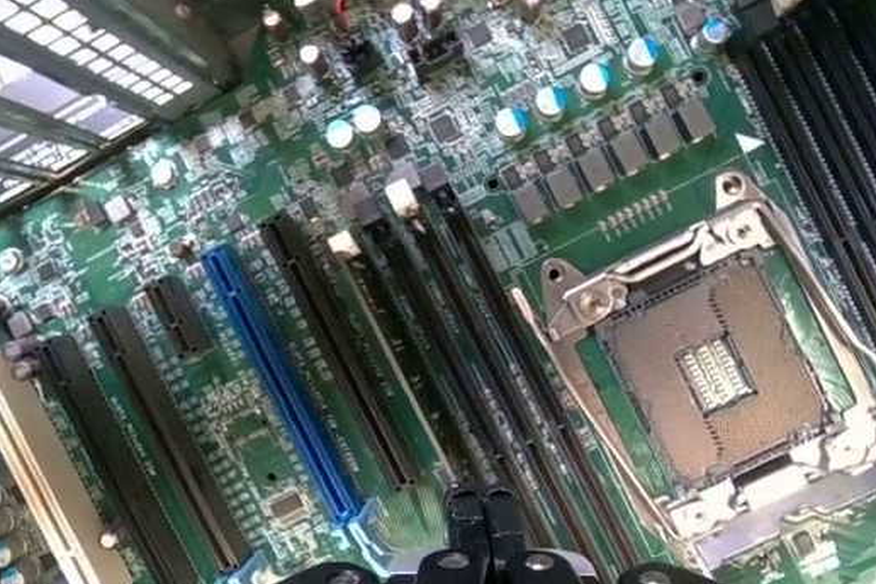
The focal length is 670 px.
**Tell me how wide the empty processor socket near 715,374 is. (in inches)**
1.9 in

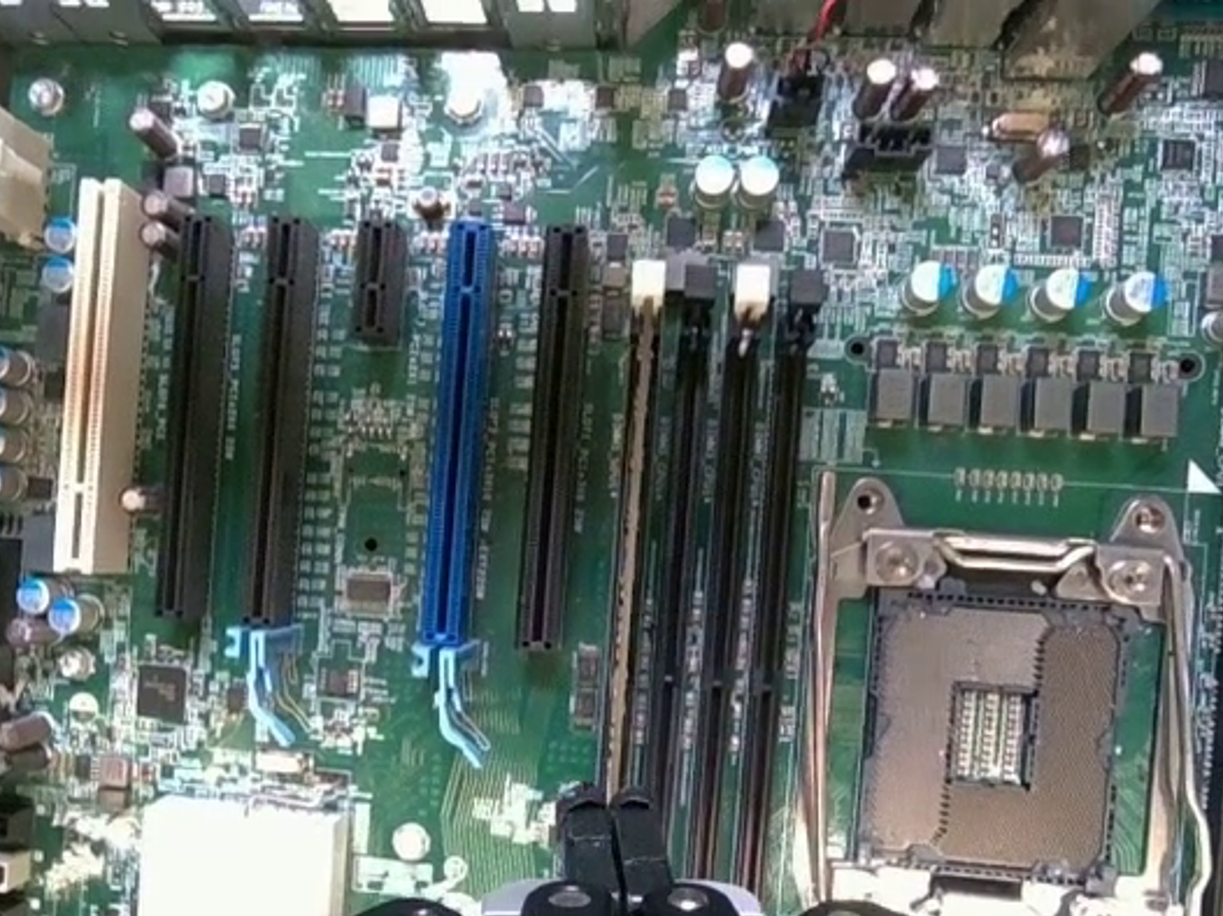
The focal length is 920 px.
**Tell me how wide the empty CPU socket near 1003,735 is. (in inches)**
1.9 in

